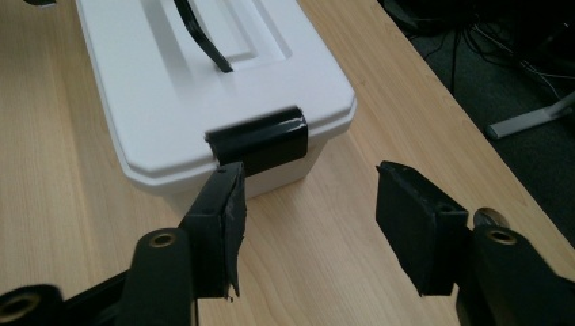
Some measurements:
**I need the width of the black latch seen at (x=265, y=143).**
37mm

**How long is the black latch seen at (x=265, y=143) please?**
64mm

